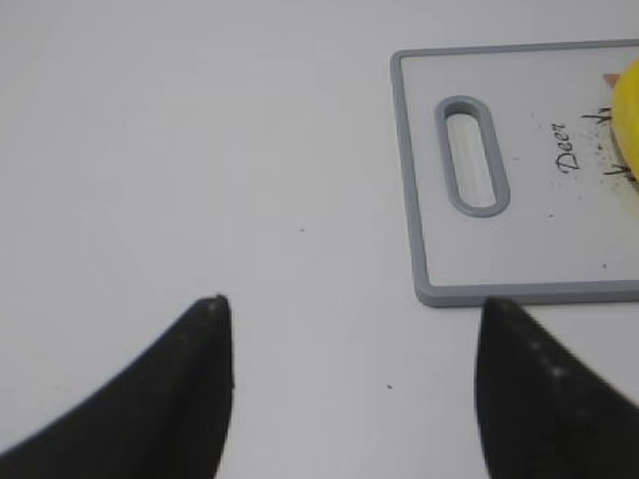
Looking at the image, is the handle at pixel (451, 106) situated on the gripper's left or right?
right

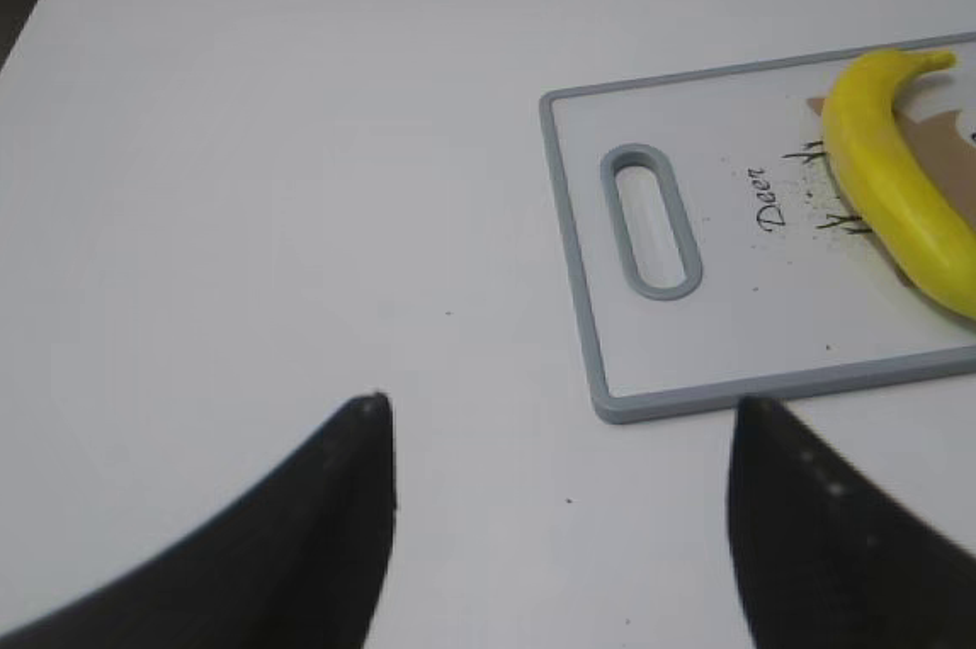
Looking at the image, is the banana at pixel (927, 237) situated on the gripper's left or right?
right

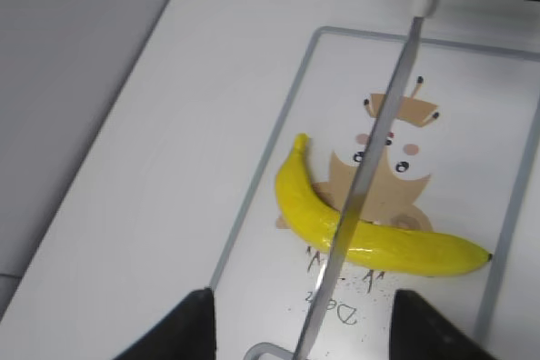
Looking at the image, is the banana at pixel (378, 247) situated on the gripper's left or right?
right

